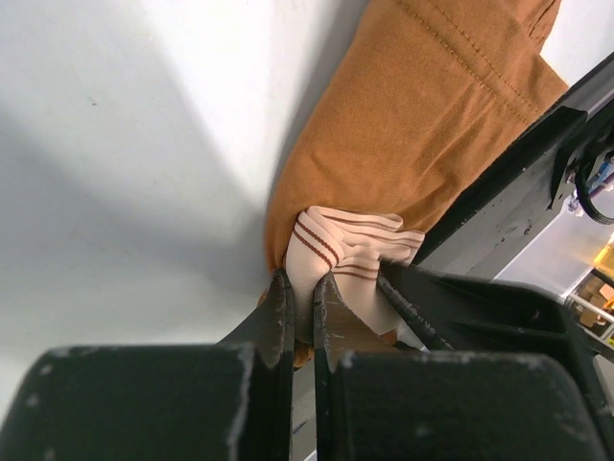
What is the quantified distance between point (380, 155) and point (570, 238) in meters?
0.44

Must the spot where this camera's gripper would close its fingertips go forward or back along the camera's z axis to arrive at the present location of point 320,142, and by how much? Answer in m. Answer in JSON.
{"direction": "back", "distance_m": 0.022}

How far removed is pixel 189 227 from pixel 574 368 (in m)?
0.15

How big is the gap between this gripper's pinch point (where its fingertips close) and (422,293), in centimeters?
5.1

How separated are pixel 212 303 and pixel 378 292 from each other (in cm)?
7.0

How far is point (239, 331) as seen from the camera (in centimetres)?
8.6

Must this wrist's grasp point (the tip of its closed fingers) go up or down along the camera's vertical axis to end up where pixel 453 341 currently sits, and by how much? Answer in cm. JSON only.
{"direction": "down", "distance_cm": 2.5}

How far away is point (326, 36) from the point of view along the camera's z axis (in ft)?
0.38

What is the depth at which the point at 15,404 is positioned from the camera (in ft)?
0.10

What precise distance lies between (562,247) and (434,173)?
1.332 feet

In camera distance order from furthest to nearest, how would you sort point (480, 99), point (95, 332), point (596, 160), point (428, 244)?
point (596, 160)
point (428, 244)
point (480, 99)
point (95, 332)

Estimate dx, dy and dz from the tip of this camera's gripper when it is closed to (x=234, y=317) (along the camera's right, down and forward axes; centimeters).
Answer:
(-2.8, 2.1, 0.8)

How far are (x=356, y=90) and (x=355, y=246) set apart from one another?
6.1cm

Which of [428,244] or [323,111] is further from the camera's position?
[428,244]

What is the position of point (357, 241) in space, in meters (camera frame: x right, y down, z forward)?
(0.021, 0.006, 0.154)

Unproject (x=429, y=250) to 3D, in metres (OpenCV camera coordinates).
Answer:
(0.078, 0.015, 0.238)

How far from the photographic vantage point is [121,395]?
32 millimetres

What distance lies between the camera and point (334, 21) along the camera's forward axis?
11.4 centimetres

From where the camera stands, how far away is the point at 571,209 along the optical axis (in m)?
0.38

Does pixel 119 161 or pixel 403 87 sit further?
pixel 403 87

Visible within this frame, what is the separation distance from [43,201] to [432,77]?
122mm

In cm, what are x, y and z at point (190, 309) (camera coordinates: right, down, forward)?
(-4.3, 3.1, 13.9)

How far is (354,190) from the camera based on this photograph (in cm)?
14.5

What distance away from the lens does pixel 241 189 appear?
125 mm

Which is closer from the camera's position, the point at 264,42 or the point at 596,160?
the point at 264,42

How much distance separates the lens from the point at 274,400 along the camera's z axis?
52mm

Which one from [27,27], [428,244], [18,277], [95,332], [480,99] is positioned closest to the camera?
[27,27]
